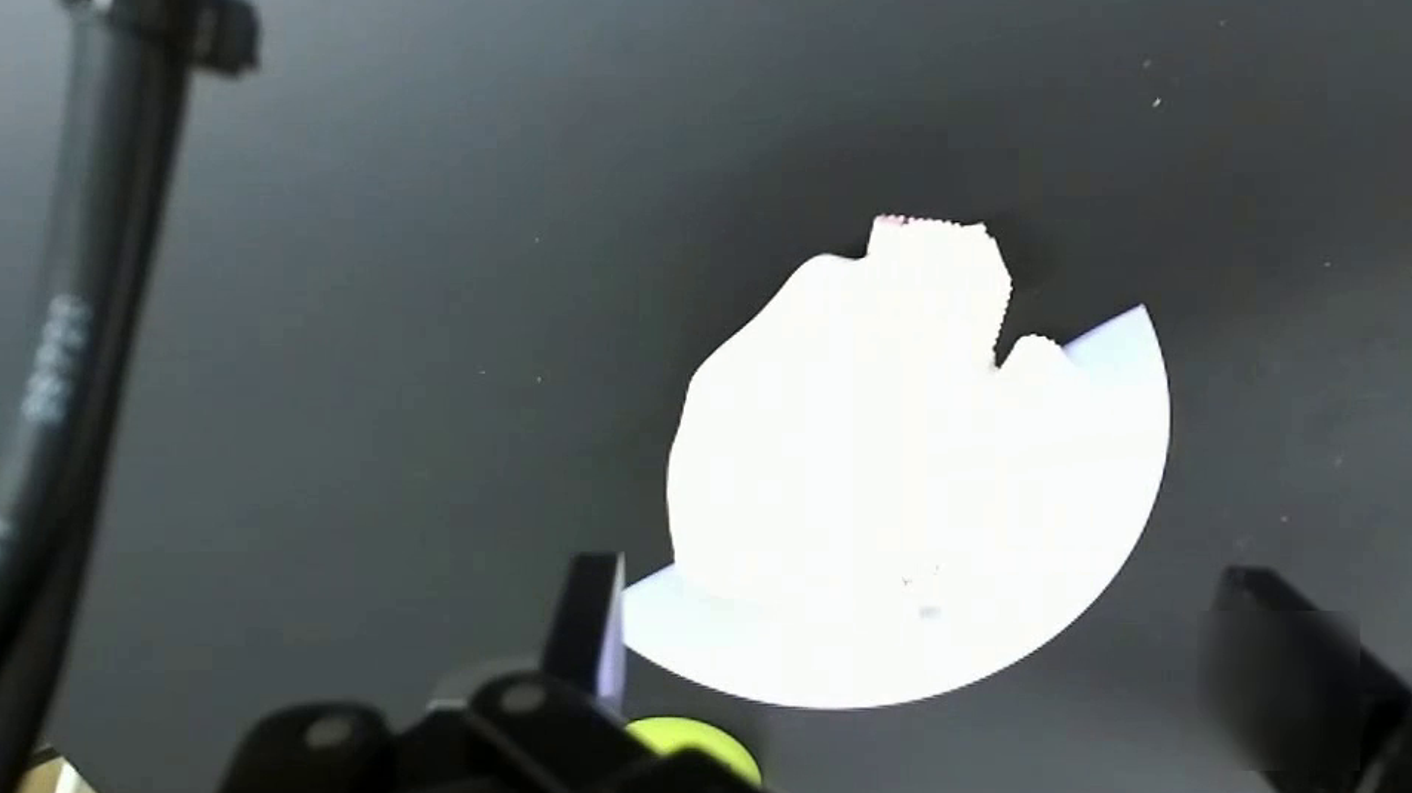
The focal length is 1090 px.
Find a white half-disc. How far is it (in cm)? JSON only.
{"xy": [786, 670], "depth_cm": 49.3}
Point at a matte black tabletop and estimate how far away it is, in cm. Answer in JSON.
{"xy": [427, 380], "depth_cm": 43.4}
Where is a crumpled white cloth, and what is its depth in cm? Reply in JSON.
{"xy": [846, 426], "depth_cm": 42.4}
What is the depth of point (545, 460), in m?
0.448
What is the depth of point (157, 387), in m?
0.447
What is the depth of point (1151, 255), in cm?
38.2
